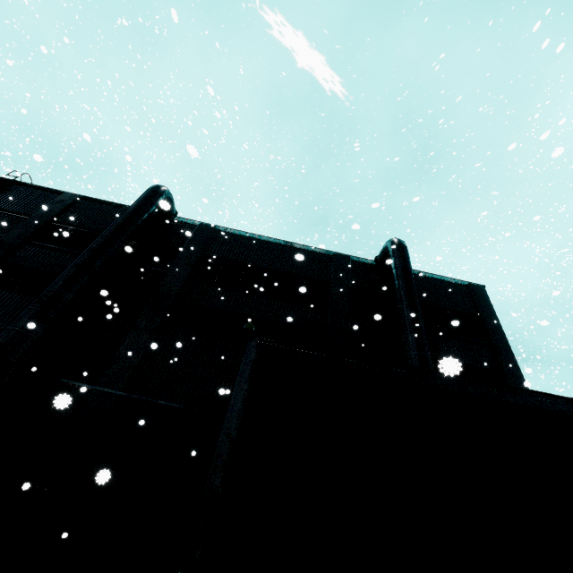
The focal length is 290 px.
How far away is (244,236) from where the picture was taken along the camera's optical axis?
16672 millimetres

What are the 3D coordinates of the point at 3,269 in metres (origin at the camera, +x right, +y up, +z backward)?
(-12.53, 0.77, -12.66)

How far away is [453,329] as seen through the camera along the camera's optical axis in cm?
1454

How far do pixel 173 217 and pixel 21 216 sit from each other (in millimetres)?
7517

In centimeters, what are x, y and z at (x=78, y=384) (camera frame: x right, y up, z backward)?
(-707, -333, -973)

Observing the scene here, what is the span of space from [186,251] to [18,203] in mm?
9833

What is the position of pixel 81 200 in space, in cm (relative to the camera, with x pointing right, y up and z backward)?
(-1191, 501, -1661)

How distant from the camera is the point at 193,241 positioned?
15.4 meters

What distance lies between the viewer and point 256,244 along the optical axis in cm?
1634

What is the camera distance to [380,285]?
15.7 meters

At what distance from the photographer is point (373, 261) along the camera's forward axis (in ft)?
54.5

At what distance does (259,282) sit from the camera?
1463cm

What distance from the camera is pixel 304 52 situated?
0.26 m

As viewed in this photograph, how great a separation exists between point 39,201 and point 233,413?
63.7 feet

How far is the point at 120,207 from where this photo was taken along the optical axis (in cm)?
1666
